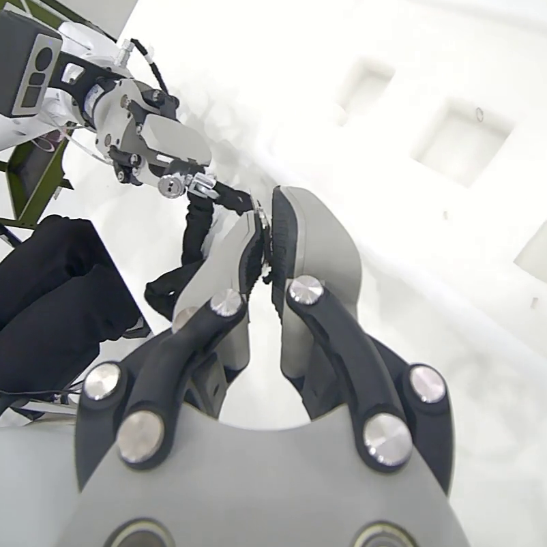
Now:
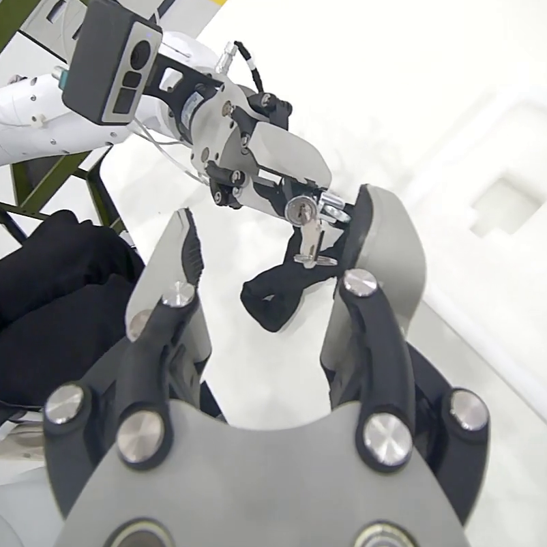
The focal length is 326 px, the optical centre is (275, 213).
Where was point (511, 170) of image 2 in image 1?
[364, 56]
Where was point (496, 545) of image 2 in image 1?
hidden
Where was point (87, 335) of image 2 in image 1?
[73, 322]
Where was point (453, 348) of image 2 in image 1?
hidden
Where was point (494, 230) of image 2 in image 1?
[354, 117]
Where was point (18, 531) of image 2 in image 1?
out of view
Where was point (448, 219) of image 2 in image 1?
[313, 118]
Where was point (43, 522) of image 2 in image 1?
out of view
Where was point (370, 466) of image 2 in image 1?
on the gripper
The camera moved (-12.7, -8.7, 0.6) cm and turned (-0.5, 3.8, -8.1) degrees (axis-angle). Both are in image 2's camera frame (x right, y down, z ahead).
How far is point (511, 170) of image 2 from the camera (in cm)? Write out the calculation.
Match in image 1: (364, 56)
Lens distortion: too large to triangulate
Depth by eye: about 26.7 cm
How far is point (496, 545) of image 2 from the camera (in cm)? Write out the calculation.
Match in image 1: hidden, so can't triangulate
Depth by eye: about 23.5 cm
